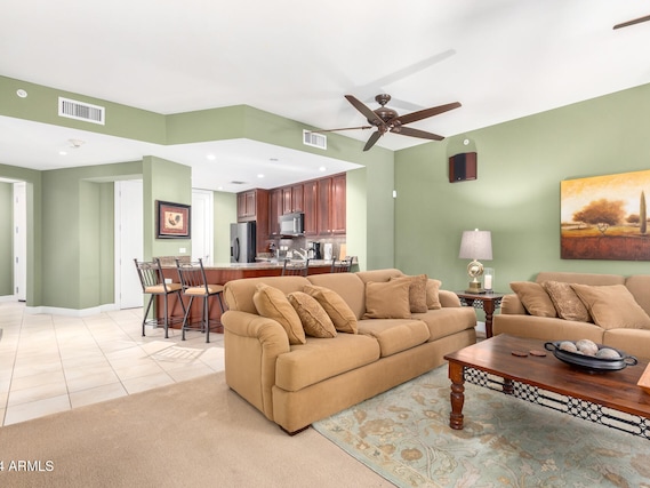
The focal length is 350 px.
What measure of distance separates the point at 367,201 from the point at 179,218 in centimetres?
298

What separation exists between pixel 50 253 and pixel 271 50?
18.9 feet

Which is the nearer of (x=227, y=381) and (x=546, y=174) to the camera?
(x=227, y=381)

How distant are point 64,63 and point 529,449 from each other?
4.72m

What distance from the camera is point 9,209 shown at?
7901mm

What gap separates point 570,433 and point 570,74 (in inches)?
126

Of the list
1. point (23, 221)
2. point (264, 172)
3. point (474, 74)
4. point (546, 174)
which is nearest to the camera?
point (474, 74)

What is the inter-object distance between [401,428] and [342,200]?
4.43 meters

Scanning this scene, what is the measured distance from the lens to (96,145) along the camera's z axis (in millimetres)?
4699

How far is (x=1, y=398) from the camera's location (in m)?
2.83

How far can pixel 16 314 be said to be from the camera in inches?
247

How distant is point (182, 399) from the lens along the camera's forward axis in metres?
2.75

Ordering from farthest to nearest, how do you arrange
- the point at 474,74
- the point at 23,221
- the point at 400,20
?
the point at 23,221, the point at 474,74, the point at 400,20

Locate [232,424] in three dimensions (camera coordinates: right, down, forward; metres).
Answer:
(-0.61, 1.20, 2.34)

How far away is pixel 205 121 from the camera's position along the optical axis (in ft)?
14.3

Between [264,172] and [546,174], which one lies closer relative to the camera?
[546,174]

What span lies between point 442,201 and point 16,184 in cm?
899

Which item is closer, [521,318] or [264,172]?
[521,318]

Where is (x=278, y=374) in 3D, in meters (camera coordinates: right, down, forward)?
(-0.29, 0.82, 2.19)

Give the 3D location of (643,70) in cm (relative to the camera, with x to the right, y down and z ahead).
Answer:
(305, -166, 320)

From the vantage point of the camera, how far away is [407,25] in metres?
2.63

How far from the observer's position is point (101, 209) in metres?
6.47

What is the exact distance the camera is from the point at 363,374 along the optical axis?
254cm
